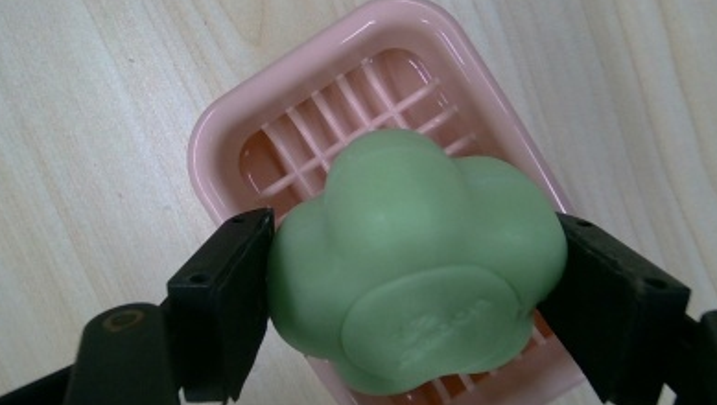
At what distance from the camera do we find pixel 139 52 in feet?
0.455

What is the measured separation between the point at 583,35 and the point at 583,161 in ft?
0.143

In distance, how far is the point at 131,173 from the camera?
0.141 meters

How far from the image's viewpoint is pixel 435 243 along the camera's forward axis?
0.211 ft

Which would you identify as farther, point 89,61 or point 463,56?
point 89,61

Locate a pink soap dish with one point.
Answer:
(253, 122)

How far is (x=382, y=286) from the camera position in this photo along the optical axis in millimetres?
66

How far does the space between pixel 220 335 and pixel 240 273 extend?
0.011 metres

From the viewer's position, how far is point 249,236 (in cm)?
7.9

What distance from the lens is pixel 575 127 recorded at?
5.51 inches

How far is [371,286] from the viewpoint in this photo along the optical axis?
0.067 m

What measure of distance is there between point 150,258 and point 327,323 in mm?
100

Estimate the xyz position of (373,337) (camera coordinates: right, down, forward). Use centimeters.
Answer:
(0.3, 2.4, 7.0)

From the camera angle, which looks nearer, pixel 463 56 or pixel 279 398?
pixel 463 56

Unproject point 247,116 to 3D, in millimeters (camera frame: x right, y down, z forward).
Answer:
(-30, -23, 109)

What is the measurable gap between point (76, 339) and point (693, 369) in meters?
0.177

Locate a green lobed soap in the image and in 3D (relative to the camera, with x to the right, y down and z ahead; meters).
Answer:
[417, 260], at (0.010, 0.009, 0.065)

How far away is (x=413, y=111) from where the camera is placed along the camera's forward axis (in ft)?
0.422
